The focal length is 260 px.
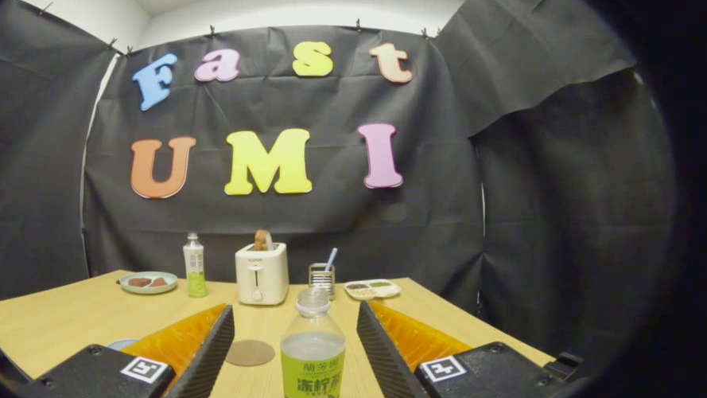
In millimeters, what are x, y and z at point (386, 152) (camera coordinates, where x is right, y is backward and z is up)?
(132, -982, 205)

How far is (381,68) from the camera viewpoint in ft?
3.419

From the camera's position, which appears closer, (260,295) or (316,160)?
(260,295)

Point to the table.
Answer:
[53,319]

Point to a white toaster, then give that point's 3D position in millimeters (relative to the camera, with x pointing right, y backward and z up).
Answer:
(262,272), at (-221, -585, -212)

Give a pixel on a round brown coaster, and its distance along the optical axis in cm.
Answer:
[250,352], 33.5 cm

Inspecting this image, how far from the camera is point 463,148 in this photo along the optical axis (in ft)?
3.185

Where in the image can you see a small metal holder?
[323,277]

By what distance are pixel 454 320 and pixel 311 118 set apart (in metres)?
0.930

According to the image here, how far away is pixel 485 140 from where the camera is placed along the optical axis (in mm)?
899

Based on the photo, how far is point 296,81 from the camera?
3.220 ft

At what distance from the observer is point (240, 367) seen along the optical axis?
0.282 meters

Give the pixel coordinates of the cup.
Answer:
(122, 344)

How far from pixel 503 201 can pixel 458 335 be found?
2.039 feet

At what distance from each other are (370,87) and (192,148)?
0.805 meters

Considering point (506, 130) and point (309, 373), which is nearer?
point (309, 373)

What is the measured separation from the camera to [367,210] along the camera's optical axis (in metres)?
0.947

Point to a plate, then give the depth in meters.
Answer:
[149,282], 0.571 meters

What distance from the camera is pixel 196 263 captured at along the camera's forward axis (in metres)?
0.589

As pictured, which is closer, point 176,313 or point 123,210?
point 176,313

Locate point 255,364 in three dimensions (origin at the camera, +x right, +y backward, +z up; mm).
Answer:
(-135, -298, -300)

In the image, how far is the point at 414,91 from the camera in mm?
1021

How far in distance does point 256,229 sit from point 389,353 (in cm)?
86.3
